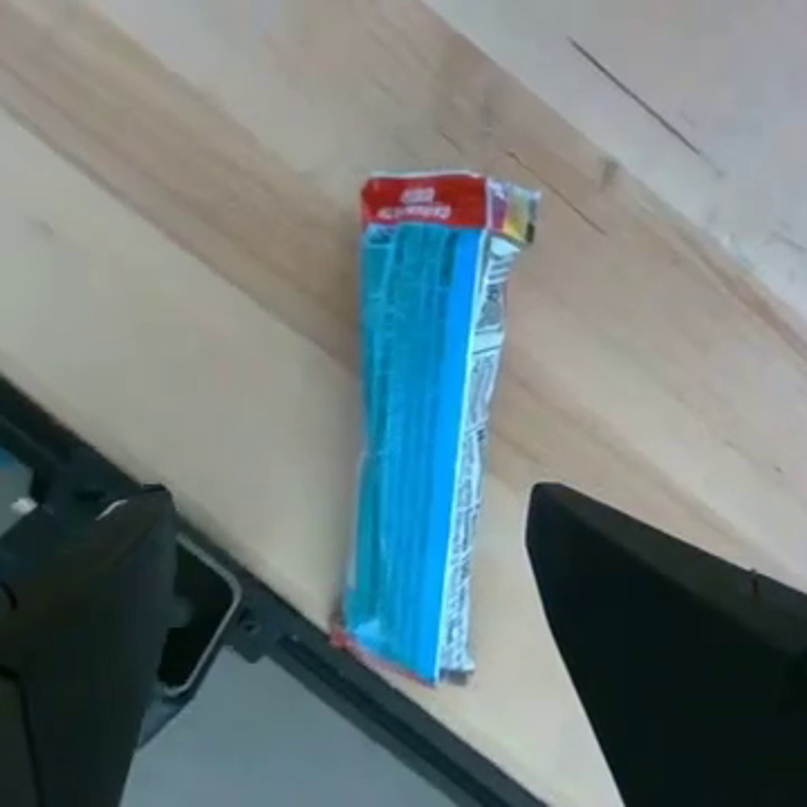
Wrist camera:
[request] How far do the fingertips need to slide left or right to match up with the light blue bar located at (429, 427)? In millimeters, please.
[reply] Right 17 millimeters.
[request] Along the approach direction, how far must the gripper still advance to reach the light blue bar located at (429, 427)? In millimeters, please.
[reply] 48 millimeters.
